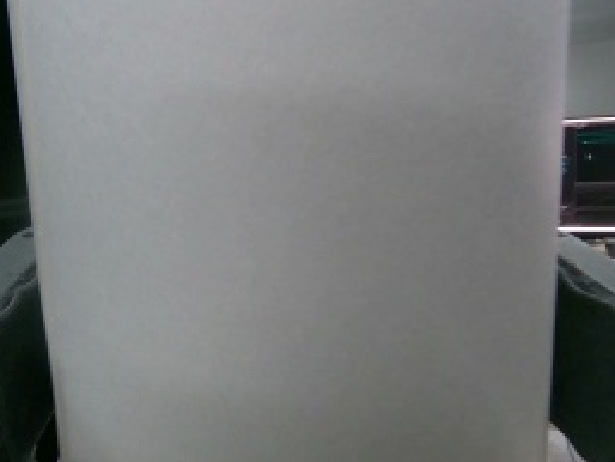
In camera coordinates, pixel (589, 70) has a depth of 490.9 centimetres.
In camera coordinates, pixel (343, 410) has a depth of 5.5 centimetres.
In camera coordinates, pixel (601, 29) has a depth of 483.2 centimetres.
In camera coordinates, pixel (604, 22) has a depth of 481.5 centimetres.
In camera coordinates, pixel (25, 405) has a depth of 7.0 centimetres.
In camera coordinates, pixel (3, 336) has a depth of 6.4 centimetres.
